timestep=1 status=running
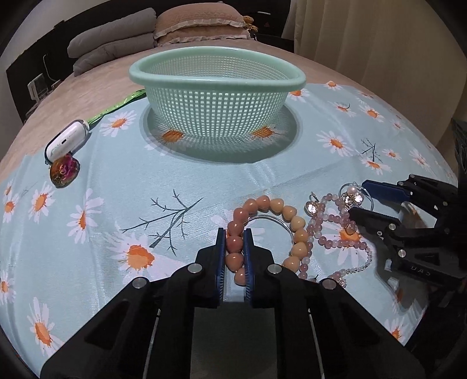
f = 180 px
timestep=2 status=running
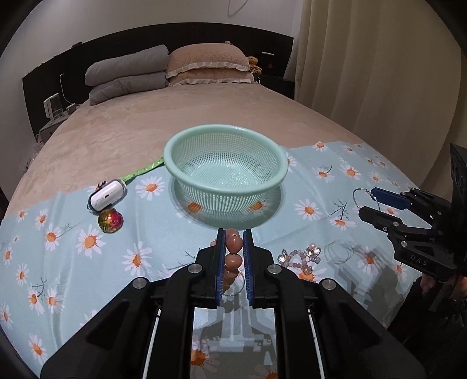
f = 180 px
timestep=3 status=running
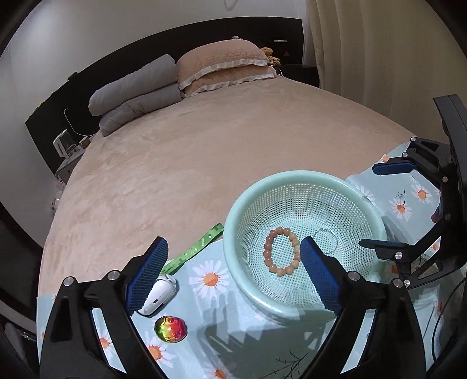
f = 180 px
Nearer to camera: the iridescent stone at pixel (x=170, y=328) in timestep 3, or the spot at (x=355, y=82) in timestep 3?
That would be the iridescent stone at pixel (x=170, y=328) in timestep 3.

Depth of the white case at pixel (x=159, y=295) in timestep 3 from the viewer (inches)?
8.3 inches or so.

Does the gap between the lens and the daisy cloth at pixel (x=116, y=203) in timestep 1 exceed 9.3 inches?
no

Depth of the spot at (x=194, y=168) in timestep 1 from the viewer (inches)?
Close to 6.5 inches.

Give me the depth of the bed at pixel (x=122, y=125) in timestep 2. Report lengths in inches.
Approximately 21.6 inches.

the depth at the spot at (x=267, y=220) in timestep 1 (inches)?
Looks like 5.4 inches.

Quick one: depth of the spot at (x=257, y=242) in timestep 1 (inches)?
Maybe 5.0 inches.

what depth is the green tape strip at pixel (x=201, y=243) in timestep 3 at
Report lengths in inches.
I'd say 10.9 inches.

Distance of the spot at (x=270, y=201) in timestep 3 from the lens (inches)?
It's 10.8 inches away.

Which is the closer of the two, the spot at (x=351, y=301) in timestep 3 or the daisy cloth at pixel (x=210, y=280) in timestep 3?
It's the spot at (x=351, y=301) in timestep 3.

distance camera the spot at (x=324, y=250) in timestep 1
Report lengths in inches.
Estimated at 4.8 inches.

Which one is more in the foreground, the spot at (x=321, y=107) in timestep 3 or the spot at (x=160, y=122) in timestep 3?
That would be the spot at (x=321, y=107) in timestep 3.

